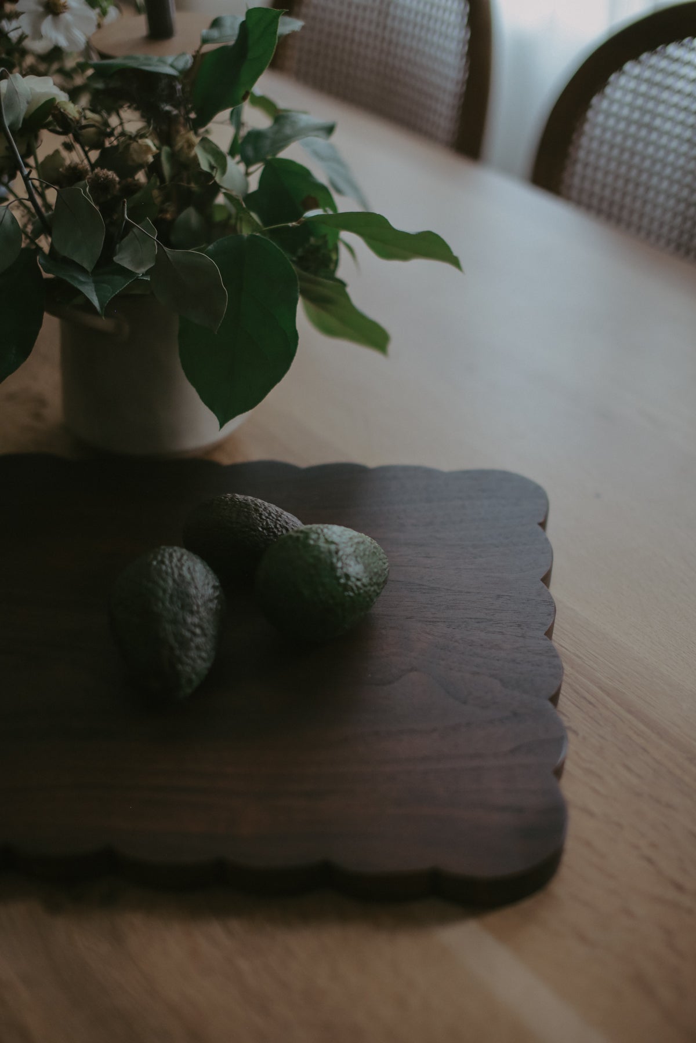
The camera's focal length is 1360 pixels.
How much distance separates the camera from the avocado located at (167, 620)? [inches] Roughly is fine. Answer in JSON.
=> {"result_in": 32}
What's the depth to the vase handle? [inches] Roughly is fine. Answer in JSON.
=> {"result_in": 37}
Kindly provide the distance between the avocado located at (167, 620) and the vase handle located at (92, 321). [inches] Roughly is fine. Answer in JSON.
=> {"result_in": 10}
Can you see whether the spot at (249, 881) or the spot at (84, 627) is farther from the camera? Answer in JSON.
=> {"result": "spot at (84, 627)"}
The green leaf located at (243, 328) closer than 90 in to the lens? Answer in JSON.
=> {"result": true}
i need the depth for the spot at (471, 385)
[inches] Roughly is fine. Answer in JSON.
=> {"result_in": 48}
